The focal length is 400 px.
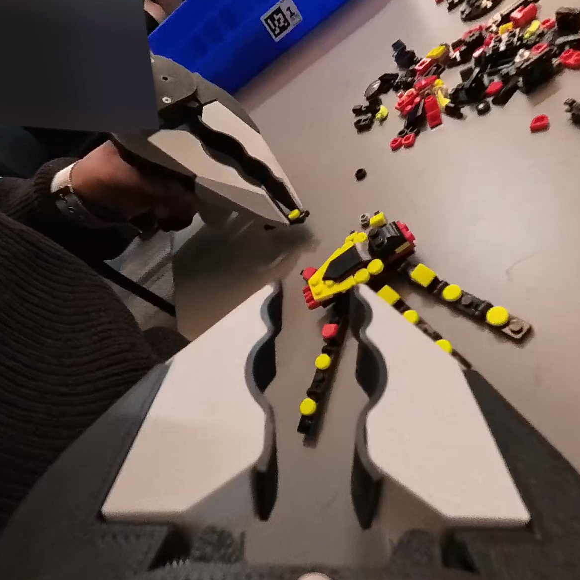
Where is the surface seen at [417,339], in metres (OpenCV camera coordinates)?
(0.033, 0.013, 0.100)

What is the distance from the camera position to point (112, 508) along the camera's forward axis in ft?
0.209

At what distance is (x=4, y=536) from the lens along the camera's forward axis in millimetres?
61

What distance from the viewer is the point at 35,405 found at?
0.624 ft

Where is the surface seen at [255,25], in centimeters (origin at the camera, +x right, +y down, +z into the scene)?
(-3.4, -29.6, 48.5)

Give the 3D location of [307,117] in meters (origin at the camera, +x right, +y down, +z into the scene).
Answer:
(0.019, -0.155, 0.381)

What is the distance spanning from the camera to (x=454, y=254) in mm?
197

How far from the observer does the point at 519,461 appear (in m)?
0.066

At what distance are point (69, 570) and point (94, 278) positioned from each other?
0.255 metres

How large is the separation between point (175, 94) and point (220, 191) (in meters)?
0.080

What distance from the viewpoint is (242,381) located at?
8.9 cm

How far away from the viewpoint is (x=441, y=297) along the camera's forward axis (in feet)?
0.597

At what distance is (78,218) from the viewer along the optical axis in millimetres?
354

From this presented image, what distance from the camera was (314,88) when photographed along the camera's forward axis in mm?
406

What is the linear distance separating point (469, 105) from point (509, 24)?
0.065 m
